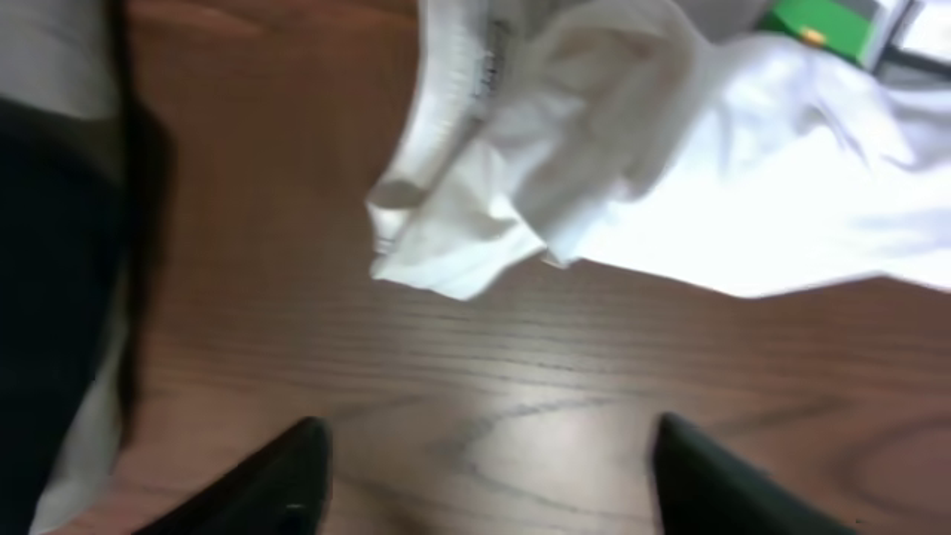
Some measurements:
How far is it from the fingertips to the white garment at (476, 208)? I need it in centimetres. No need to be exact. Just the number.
12
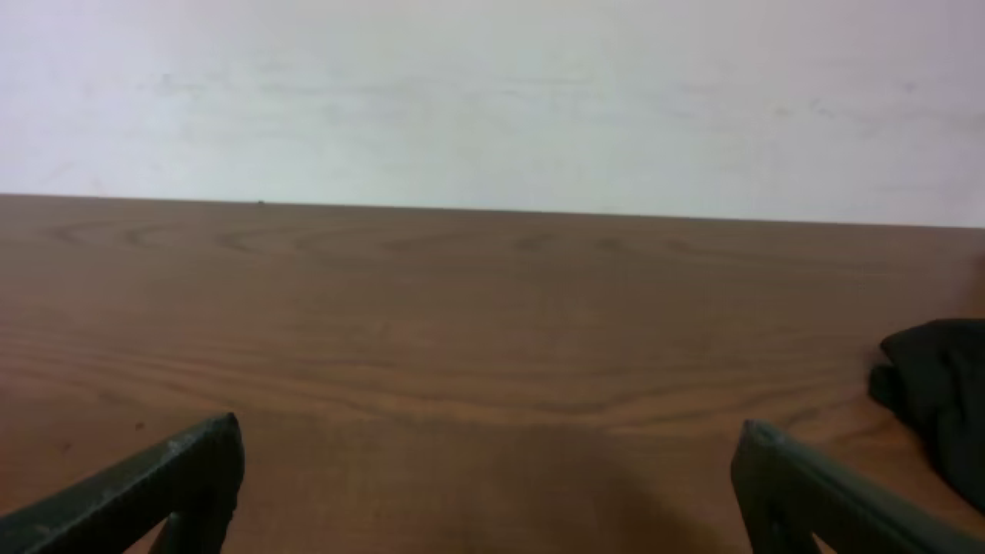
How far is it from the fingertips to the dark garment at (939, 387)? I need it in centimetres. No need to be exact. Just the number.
36
